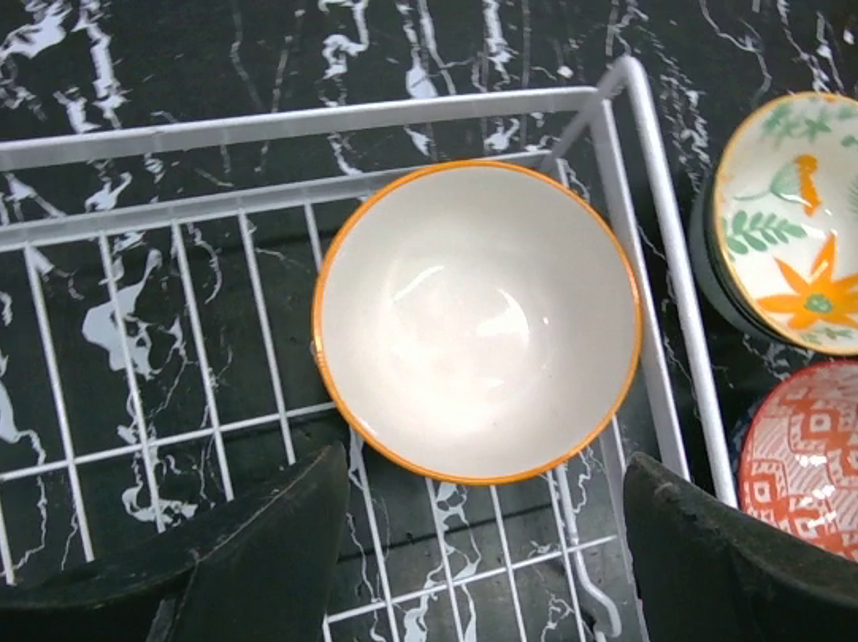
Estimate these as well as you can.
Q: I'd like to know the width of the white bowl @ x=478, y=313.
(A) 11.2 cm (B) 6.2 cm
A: (A)
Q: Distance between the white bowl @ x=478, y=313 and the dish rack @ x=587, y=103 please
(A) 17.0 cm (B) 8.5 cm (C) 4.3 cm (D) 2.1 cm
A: (B)
